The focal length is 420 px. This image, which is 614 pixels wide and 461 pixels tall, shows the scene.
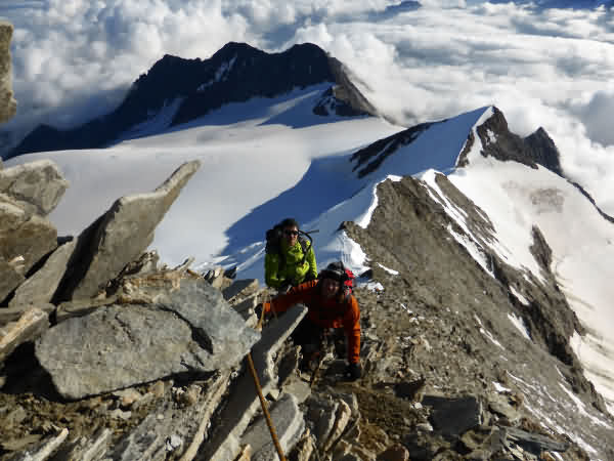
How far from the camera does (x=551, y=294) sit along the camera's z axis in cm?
4097

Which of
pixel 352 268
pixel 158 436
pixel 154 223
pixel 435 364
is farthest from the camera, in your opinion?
pixel 352 268

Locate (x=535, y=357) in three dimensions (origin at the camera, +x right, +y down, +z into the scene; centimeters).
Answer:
(1319, 729, 2400)

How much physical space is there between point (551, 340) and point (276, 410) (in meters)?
31.5

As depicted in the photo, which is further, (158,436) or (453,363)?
(453,363)

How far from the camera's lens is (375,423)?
24.2ft

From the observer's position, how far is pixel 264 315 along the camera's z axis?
26.3ft

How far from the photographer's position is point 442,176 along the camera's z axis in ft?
141

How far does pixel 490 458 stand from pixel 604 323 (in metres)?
55.5

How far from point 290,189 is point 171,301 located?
66.3m

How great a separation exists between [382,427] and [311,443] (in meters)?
2.07

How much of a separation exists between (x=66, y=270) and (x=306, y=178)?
232ft

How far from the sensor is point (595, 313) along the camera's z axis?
174ft

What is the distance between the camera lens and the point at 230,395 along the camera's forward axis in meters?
5.75

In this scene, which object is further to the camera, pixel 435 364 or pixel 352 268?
pixel 352 268

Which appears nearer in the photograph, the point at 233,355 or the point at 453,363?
the point at 233,355

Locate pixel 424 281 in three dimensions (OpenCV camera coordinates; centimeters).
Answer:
(579, 250, 2056)

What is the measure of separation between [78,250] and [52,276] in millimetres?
555

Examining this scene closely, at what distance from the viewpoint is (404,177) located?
33.0 m

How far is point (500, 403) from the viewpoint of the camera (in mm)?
10492

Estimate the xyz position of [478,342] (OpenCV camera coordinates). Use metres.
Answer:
(7.33, 4.80, 17.81)

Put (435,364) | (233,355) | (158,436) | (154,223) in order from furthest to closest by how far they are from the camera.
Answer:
(435,364) > (154,223) > (233,355) > (158,436)

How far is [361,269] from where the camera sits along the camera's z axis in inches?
687
